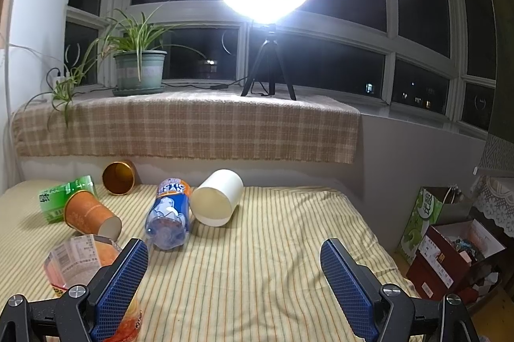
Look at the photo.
Relative to the orange cup at <86, 215>, is the camera's pointing error a leftward one? no
If this photo were printed on thin paper and viewed from the back against a light, which side would the orange cup at <86, 215> be on, left or right? right
